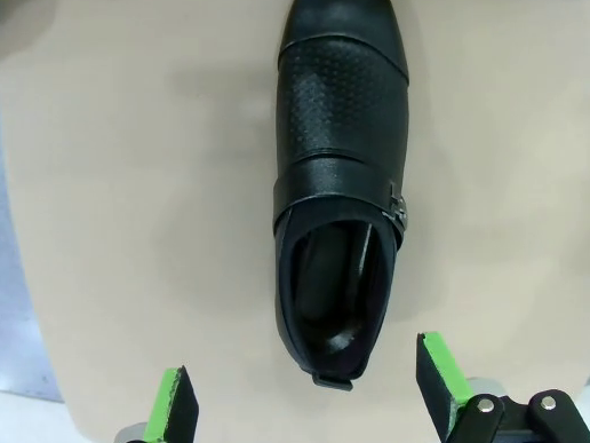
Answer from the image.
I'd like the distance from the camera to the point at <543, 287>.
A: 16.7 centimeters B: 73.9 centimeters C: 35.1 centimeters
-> C
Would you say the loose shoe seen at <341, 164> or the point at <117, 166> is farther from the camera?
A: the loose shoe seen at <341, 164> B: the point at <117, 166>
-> B
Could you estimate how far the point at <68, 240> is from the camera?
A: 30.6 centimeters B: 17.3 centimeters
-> A
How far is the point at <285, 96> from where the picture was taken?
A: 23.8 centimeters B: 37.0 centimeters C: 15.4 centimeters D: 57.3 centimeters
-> A
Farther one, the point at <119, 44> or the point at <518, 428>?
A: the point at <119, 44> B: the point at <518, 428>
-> A
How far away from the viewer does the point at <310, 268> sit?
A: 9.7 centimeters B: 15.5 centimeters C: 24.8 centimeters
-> C
